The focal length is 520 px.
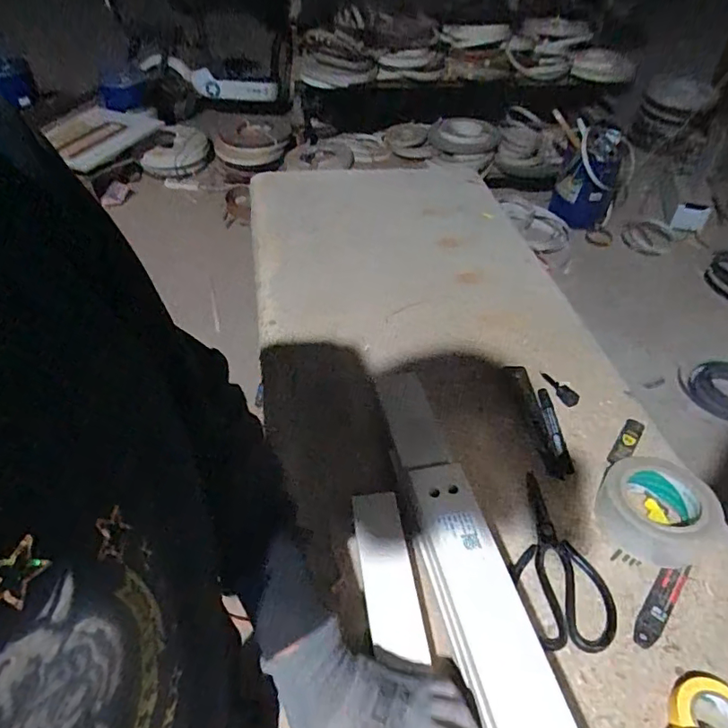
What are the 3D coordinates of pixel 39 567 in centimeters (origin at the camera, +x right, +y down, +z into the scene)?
(-13.2, 8.3, 21.2)

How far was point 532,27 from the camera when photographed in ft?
6.334

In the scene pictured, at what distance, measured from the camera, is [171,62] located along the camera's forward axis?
2.411 m

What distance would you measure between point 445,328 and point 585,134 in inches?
76.75

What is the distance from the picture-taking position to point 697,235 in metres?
2.394

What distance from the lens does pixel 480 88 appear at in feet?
7.492

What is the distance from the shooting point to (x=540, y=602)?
0.524 metres

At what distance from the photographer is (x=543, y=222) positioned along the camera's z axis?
8.527ft

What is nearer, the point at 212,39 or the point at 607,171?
the point at 212,39

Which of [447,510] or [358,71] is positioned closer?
[447,510]

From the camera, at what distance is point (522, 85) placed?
2.250 m

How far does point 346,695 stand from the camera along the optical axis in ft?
1.279

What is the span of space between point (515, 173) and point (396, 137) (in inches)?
27.62

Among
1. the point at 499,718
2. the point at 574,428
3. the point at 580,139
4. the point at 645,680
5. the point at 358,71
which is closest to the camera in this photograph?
the point at 499,718

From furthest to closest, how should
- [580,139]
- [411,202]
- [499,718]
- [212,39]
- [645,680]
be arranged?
1. [580,139]
2. [212,39]
3. [411,202]
4. [645,680]
5. [499,718]

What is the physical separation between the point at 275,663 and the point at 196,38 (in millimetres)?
2514

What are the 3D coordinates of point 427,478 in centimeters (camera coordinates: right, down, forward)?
(6.7, 12.1, 55.4)

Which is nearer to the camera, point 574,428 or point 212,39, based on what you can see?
point 574,428

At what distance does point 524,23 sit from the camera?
1995 millimetres

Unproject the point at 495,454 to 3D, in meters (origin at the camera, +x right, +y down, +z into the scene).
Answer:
(0.163, 0.112, 0.648)

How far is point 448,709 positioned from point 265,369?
458mm

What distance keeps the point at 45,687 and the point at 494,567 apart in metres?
0.369

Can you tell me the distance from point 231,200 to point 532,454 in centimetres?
222.5
